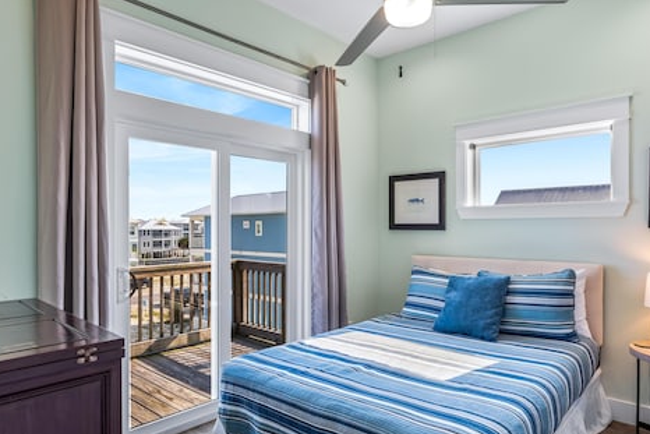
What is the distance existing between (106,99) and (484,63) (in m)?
2.81

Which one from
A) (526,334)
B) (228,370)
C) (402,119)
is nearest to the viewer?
(228,370)

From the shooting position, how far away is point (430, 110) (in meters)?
3.90

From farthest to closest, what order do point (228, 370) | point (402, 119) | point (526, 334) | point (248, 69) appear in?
point (402, 119)
point (248, 69)
point (526, 334)
point (228, 370)

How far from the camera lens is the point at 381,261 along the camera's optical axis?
4285 mm

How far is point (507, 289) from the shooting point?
285cm

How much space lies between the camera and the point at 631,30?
2.78 m

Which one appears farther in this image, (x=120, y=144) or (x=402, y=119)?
(x=402, y=119)

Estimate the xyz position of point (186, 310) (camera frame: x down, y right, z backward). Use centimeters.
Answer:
(67, -98, -317)

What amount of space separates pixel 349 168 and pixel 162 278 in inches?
74.5

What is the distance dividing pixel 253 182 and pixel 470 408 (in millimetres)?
2346

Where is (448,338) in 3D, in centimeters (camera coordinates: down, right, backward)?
(79, 81, -270)

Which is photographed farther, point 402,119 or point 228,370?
point 402,119

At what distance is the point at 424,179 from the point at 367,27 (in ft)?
6.23

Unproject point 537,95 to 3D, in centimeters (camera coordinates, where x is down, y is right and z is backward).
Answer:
(-95, 166, -322)

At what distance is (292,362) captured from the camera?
90.5 inches

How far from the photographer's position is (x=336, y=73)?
392 cm

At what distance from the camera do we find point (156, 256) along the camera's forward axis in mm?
2929

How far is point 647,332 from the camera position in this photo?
8.79 feet

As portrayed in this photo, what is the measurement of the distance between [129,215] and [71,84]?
0.79m

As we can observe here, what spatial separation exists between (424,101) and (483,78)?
1.91ft

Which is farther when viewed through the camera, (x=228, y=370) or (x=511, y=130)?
(x=511, y=130)

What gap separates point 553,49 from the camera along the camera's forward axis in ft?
10.3
